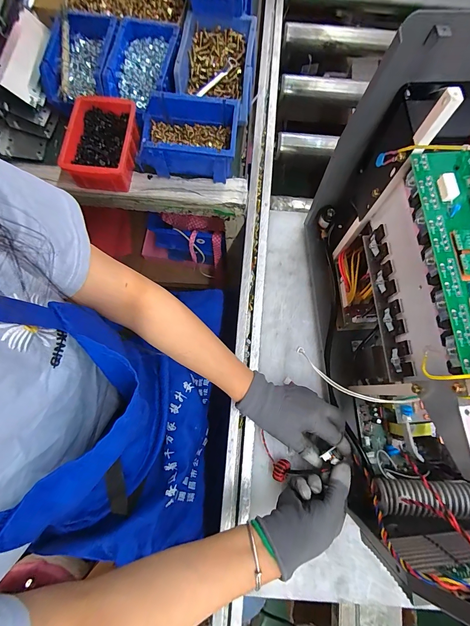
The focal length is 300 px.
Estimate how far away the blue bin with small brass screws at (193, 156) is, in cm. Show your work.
Edges: (141, 133), (236, 143)
Actual size ~ 15.7 cm
Size in pixels = sqrt((236 - 141)**2 + (143 - 133)**2) = 96 px
Depth = focal length * actual size / size in pixels = 300 * 15.7 / 96 = 49.1 cm
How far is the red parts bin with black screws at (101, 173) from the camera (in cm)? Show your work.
Edges: (98, 96), (98, 190)
Actual size ~ 15.6 cm
Size in pixels = 190 - 96 = 94 px
Depth = focal length * actual size / size in pixels = 300 * 15.6 / 94 = 49.8 cm
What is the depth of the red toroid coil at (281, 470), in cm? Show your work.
Edges: (281, 459), (281, 482)
Actual size ~ 3.4 cm
Size in pixels = 482 - 459 = 23 px
Depth = focal length * actual size / size in pixels = 300 * 3.4 / 23 = 44.3 cm
